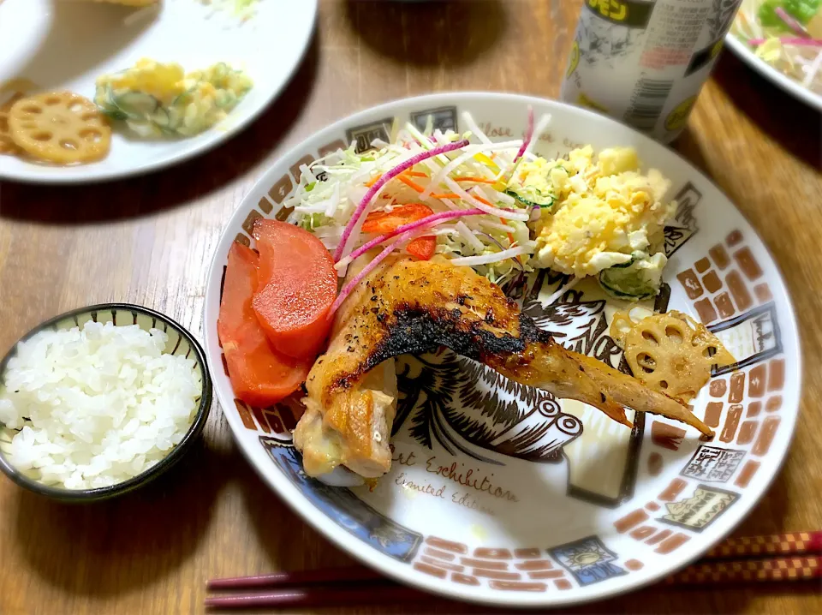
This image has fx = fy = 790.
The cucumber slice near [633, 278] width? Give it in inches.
1.1 inches
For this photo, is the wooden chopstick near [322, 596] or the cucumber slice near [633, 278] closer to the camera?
the wooden chopstick
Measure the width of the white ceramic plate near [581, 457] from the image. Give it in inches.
8.6 inches
